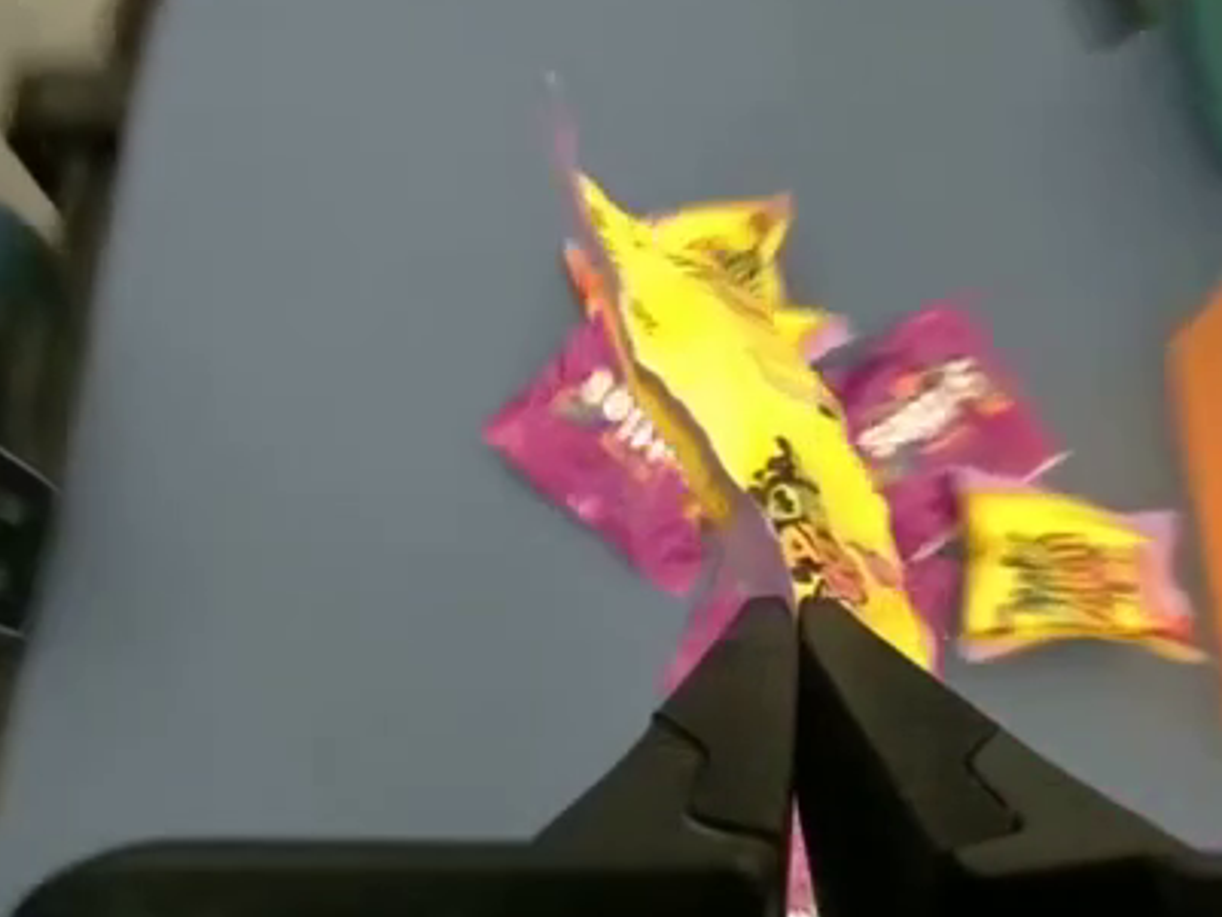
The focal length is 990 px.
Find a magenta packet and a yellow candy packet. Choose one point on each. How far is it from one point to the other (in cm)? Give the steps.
Magenta packet: at (574, 437), depth ≈ 31.2 cm
Yellow candy packet: at (1071, 580), depth ≈ 31.6 cm
Gap in the image plane ≈ 16.5 cm
Depth gap = 31.6 − 31.2 = 0.4 cm
Distance = √(gap in the image plane² + depth gap²) = √(16.5² + 0.4²) = 16.5 cm
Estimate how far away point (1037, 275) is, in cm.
38.4
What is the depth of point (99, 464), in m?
0.285
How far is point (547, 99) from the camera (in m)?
0.361
